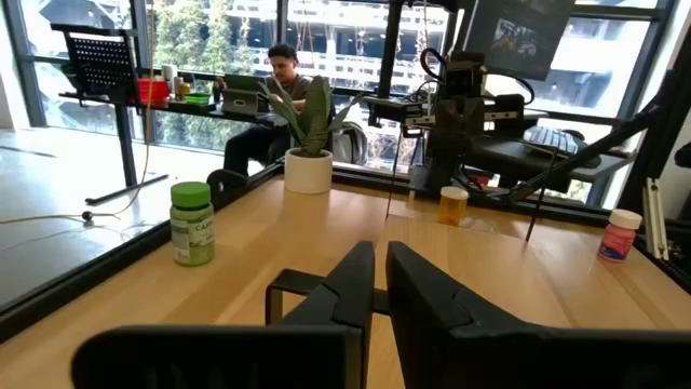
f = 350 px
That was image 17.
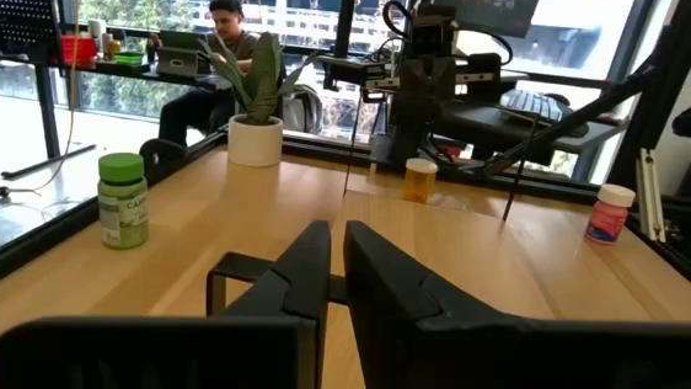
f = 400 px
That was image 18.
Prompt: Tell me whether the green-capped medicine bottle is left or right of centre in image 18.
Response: Left.

